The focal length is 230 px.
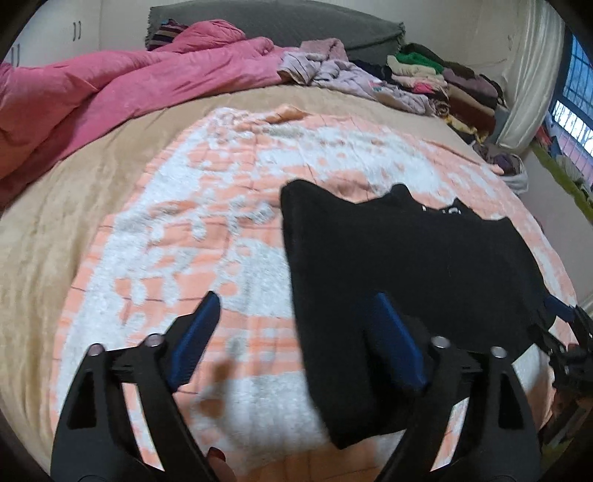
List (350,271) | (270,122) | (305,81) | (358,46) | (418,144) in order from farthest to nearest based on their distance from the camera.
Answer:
(358,46) > (305,81) > (418,144) > (270,122) > (350,271)

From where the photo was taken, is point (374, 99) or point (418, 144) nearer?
point (418, 144)

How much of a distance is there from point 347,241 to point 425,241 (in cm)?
9.9

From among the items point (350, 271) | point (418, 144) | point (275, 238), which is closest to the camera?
point (350, 271)

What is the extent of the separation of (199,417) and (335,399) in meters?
0.09

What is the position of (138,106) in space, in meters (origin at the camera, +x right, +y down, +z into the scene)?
(-0.428, -0.353, 0.432)

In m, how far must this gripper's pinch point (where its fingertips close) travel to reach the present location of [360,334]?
0.06

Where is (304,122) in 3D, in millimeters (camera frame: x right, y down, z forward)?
(17, -239, 435)

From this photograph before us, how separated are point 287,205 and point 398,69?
6.119ft

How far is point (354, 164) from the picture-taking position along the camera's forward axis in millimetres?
339

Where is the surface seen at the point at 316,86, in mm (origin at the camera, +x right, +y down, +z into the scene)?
(81, -585, 751)

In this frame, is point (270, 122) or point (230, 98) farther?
point (230, 98)

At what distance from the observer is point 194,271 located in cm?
18.0

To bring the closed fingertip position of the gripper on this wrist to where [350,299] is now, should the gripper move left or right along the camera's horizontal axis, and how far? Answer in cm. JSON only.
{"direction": "right", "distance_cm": 4.1}

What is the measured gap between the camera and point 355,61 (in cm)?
135.8

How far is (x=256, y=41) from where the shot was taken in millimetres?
945

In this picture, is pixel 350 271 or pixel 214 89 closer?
pixel 350 271

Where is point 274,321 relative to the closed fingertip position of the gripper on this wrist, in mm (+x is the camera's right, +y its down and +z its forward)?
(-17, 31, 36)

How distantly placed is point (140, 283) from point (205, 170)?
178 mm

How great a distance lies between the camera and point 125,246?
0.590 feet

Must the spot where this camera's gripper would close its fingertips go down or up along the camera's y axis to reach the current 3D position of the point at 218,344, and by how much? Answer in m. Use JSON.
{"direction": "down", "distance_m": 0.042}

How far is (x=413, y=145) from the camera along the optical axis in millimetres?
474

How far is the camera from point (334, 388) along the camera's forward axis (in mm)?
115

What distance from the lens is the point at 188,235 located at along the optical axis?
0.20 meters

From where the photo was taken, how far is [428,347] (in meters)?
0.07

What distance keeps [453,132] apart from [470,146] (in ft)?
2.37

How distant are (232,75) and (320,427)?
814mm
